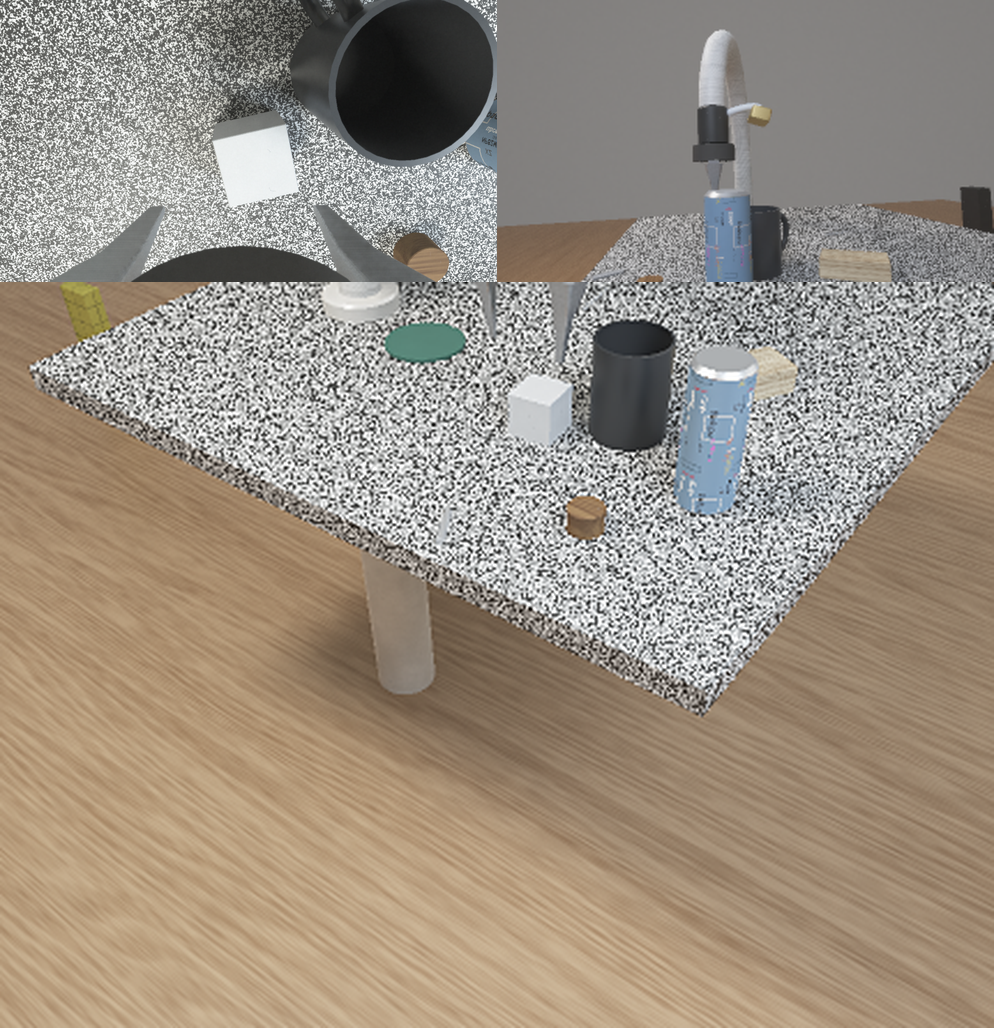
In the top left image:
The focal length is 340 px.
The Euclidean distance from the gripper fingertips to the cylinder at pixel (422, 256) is 16.7 centimeters.
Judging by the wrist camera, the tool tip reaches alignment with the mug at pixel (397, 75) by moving up.
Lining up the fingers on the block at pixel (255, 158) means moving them 0.9 centimeters right and 1.3 centimeters up.
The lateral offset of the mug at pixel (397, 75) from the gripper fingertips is 10.7 centimeters right.
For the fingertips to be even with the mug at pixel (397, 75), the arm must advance 7.5 centimeters.
